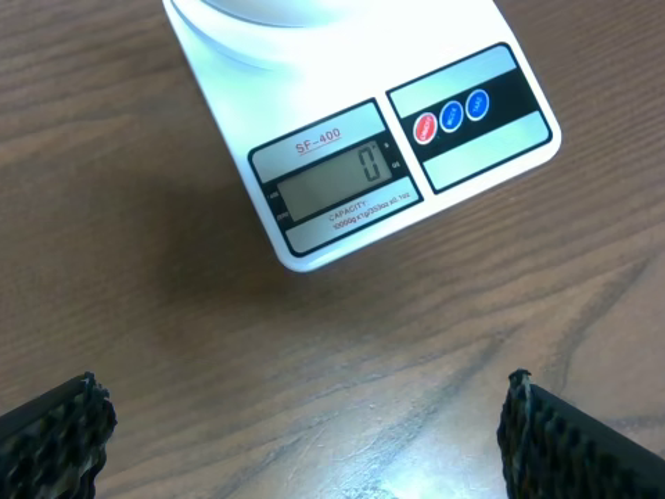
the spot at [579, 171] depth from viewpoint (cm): 23.7
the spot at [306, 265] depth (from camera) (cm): 20.8
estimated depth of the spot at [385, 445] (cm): 20.7
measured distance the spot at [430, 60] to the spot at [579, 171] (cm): 9.6
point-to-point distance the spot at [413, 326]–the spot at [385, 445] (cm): 5.6
